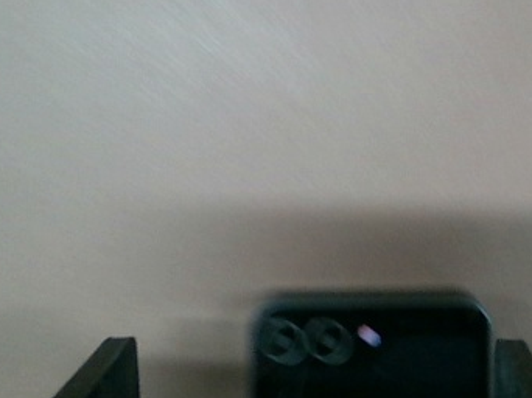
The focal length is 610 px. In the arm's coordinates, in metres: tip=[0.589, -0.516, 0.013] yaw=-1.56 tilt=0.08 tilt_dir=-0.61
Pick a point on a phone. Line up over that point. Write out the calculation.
Phone: at (372, 386)
Where the gripper would land: (317, 340)
Offset right in the image ≈ 0.016 m
Offset up in the image ≈ -0.013 m
Image right, in the arm's axes = (cos(yaw), sin(yaw)) = (cos(-1.56), sin(-1.56)) = (0.011, -1.000)
Image up, in the arm's axes = (-sin(yaw), cos(yaw)) = (1.000, 0.011)
Move = offset right × image right + offset up × image up = 0.016 × (0.011, -1.000) + (-0.013) × (1.000, 0.011) = (-0.013, -0.016) m
Goal = tip + move = (0.589, -0.516) + (-0.013, -0.016) = (0.576, -0.532) m
Length of the move = √((-0.013)² + (-0.016)²) = 0.021 m
Lined up before moving (within 0.02 m)? 0.021 ≥ 0.02, so no
